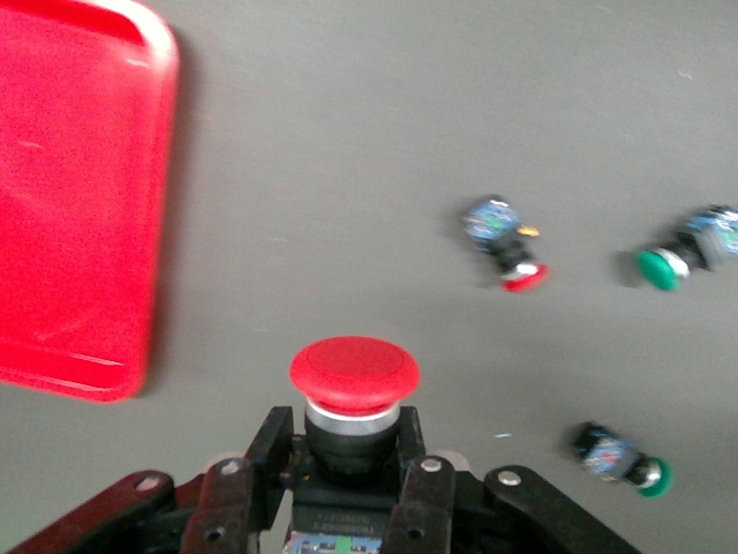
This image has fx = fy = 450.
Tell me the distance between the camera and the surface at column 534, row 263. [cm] 36 centimeters
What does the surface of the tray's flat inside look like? Finely speckled red
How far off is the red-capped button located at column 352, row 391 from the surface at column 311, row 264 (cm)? 27 centimeters
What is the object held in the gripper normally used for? It is pressed by hand to operate or stop a machine or circuit.
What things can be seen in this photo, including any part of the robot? A tray, four push buttons and a gripper
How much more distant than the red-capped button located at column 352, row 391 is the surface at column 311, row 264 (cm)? 26 centimeters
